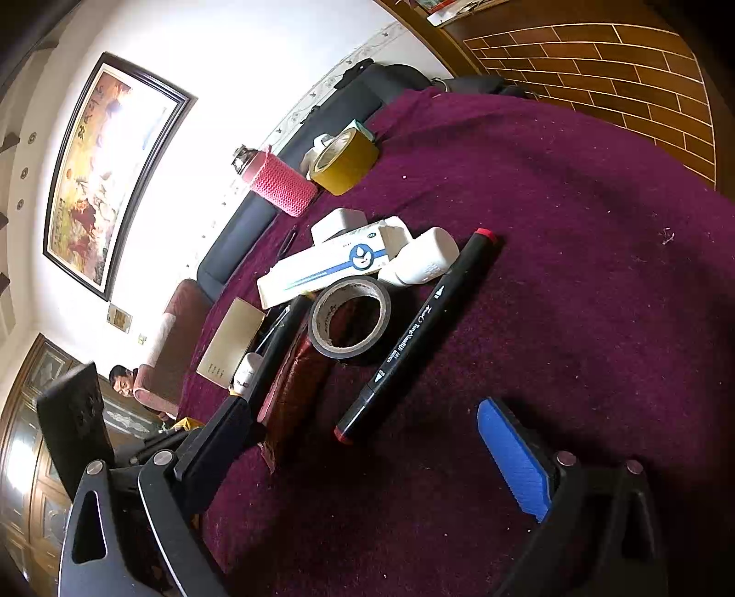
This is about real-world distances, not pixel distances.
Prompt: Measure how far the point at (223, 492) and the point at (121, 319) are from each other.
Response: About 2711 millimeters apart.

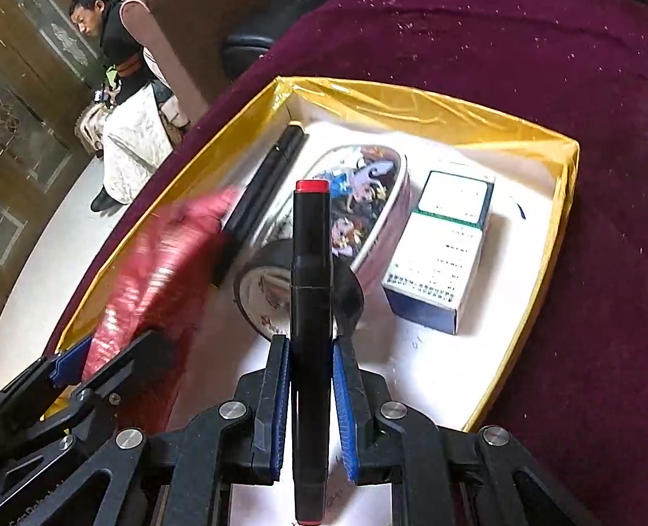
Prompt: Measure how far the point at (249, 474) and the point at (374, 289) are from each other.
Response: About 112 millimeters apart.

